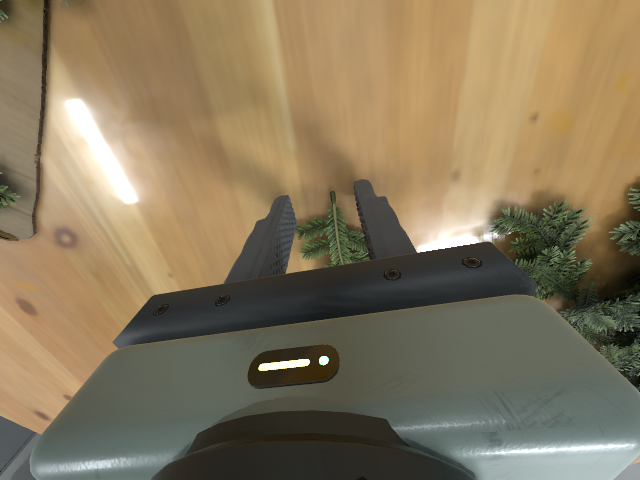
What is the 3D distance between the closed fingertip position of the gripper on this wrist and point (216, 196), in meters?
0.086

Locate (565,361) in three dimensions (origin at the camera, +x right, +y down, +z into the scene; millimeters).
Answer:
(40, 20, 41)

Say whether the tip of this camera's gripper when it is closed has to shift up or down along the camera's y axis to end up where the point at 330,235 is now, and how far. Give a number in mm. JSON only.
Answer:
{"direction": "down", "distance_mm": 24}

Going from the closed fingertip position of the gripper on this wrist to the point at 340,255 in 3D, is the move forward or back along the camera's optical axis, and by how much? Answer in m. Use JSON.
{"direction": "forward", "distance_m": 0.029}

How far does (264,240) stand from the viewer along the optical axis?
0.125 m

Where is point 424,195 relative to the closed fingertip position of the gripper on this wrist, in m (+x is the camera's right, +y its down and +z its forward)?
(0.078, -0.007, 0.008)

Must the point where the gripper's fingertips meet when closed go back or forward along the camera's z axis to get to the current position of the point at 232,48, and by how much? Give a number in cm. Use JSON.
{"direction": "back", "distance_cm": 3.5}

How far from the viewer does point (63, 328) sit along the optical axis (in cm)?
28.2

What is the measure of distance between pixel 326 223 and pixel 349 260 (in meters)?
0.040

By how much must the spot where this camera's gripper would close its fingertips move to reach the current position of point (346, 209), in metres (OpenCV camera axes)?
(0.018, 0.003, 0.016)

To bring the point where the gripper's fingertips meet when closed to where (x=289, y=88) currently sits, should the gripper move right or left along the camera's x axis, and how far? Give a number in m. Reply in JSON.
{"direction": "left", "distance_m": 0.022}

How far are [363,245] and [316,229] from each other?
4.3 cm

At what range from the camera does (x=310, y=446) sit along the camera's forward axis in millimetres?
32

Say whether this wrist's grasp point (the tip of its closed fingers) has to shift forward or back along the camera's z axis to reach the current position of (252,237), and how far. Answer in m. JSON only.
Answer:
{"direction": "back", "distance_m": 0.052}

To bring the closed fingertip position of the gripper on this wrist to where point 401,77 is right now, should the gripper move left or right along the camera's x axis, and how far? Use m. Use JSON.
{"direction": "right", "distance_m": 0.048}

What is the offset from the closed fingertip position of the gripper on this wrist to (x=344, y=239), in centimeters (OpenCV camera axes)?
(1.7, 2.7, 2.2)

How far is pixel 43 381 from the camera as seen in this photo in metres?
0.339

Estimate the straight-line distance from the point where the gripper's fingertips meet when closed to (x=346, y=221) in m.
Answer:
0.027

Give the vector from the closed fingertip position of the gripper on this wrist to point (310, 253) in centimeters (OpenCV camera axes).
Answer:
(-1.1, 3.9, 3.2)

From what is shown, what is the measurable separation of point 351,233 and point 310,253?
4.0 cm
